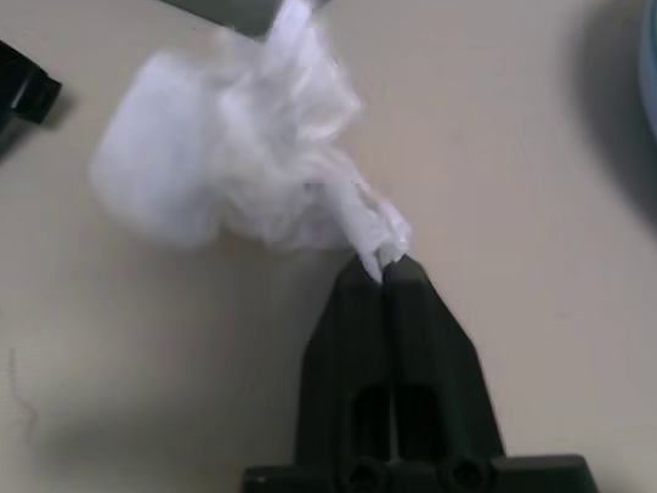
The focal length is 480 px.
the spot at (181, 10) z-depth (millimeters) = 174
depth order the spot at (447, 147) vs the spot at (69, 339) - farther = spot at (447, 147)
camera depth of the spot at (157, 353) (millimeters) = 111
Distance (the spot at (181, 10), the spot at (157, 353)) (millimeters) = 129
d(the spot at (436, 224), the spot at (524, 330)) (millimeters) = 36
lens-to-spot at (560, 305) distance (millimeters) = 118
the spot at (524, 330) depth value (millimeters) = 114
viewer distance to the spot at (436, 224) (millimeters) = 130
